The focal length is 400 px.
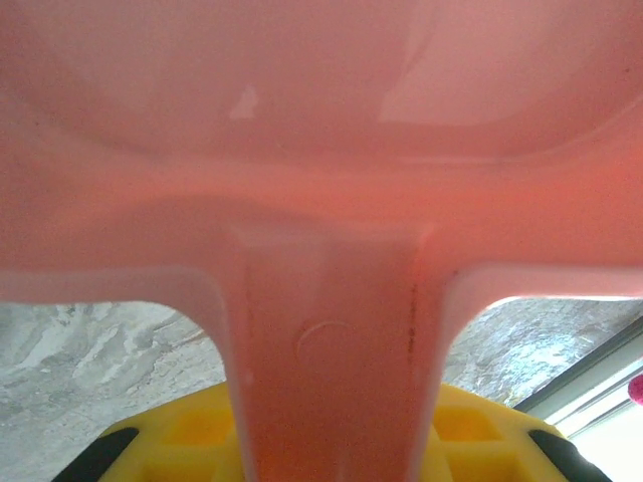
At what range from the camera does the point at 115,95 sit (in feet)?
0.22

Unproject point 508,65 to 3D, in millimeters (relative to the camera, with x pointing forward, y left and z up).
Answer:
(67, -31, 30)

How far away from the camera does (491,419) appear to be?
0.07 meters

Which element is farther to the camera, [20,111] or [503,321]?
[503,321]

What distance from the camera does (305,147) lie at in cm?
6.8

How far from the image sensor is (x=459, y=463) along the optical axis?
0.06m

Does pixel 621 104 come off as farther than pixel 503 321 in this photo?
No

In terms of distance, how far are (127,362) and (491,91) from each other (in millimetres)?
144

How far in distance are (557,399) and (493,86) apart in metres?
0.23

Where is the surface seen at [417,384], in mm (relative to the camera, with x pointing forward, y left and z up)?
(53, -12, -19)

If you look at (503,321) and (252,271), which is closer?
(252,271)

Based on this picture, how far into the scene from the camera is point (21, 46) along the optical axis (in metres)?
0.06

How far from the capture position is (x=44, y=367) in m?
0.14

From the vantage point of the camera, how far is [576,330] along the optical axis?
0.18 metres

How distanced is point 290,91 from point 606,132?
0.05 meters

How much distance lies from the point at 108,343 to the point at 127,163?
95 mm

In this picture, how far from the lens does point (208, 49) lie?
0.07m

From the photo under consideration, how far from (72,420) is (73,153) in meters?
0.14

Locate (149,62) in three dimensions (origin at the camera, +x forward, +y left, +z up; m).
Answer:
(0.065, 0.030, 0.030)

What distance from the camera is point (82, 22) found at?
0.209 feet

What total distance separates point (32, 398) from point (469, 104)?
17.7 cm
